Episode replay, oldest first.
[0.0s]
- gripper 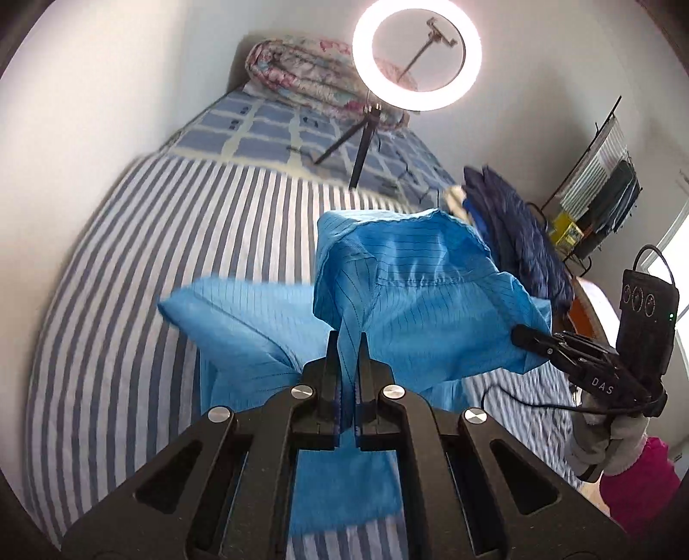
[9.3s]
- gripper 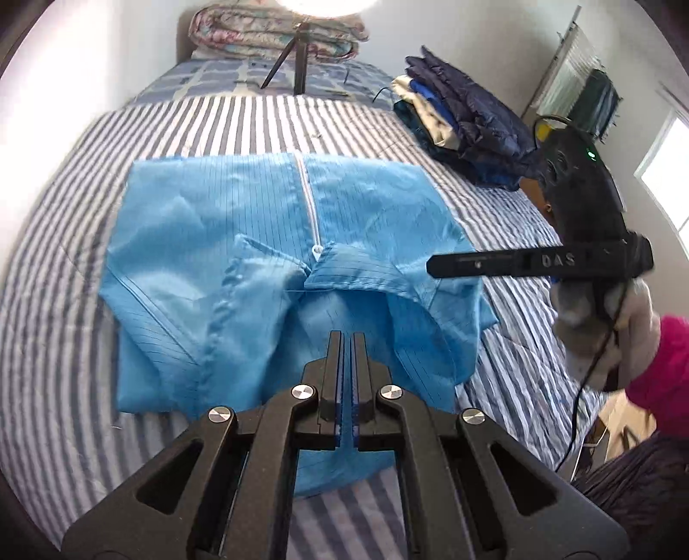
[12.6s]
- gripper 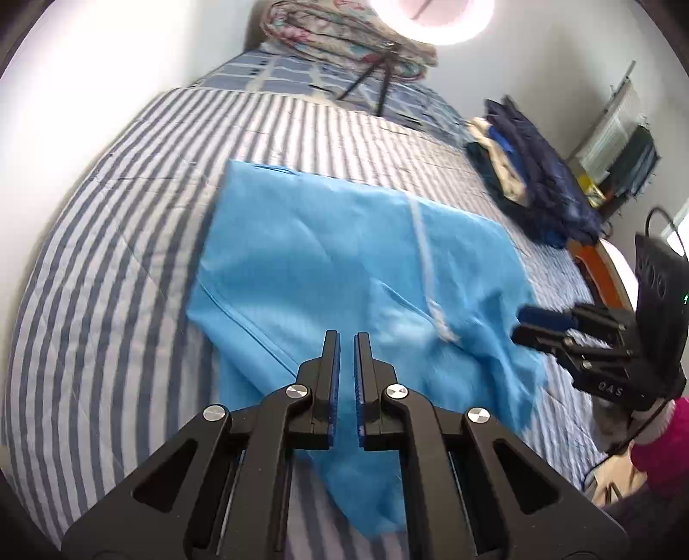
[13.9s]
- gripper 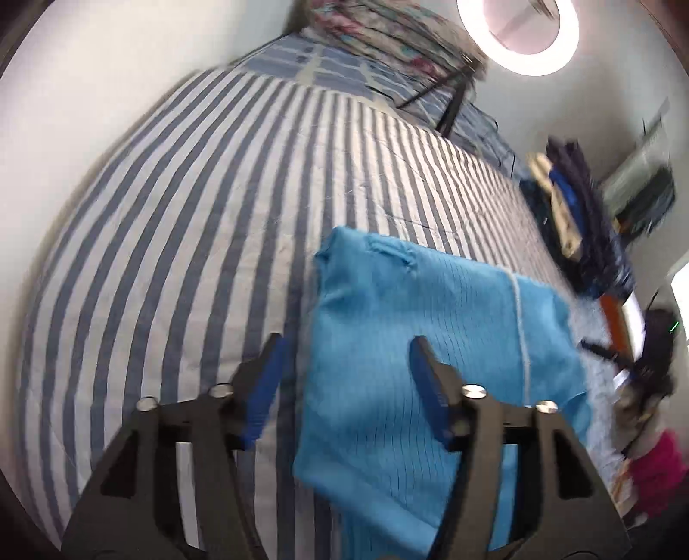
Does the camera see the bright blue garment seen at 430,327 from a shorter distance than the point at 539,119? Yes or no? yes
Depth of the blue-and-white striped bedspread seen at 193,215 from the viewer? 161 mm
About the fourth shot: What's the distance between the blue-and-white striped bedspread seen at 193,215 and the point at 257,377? 134 mm
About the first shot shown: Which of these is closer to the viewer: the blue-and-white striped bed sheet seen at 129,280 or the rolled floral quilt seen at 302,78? the blue-and-white striped bed sheet
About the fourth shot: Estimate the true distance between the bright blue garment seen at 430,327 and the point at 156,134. 290 mm
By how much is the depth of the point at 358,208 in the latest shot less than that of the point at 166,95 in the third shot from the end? 210 mm
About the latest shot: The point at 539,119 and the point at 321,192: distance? 1981 mm
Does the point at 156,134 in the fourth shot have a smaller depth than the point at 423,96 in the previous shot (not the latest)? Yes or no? yes
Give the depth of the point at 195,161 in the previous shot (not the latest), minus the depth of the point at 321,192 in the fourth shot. 36 mm
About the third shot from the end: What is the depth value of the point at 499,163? 397 mm
